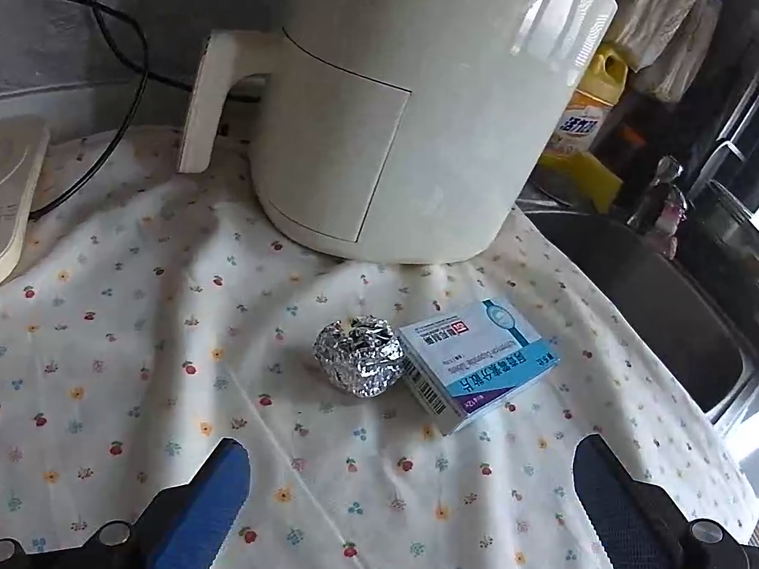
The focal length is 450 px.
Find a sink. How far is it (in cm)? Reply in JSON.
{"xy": [687, 319], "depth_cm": 58.3}
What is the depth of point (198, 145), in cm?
28.6
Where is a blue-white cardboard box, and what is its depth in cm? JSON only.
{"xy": [477, 363], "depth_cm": 26.0}
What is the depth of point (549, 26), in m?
0.22
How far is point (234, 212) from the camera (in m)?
0.30
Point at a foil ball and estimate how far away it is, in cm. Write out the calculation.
Position in the image: (357, 357)
Edge pixels: (341, 321), (380, 394)
Span in the image = sqrt((380 - 341)^2 + (394 - 321)^2) = 83 px
Real span: about 4.4 cm
Depth = focal length * real span / span in the image = 450 * 4.4 / 83 = 23.9 cm
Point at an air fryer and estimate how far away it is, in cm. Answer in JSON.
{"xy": [417, 71], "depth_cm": 22.2}
